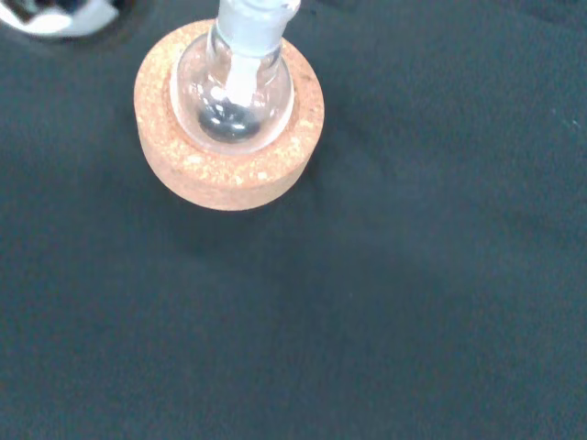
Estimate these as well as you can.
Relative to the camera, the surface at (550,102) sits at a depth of 30 cm.
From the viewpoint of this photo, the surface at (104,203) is 24 cm away.
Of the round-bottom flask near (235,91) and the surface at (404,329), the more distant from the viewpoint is the surface at (404,329).
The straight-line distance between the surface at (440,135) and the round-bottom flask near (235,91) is 12 cm.
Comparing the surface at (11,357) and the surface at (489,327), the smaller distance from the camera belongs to the surface at (11,357).
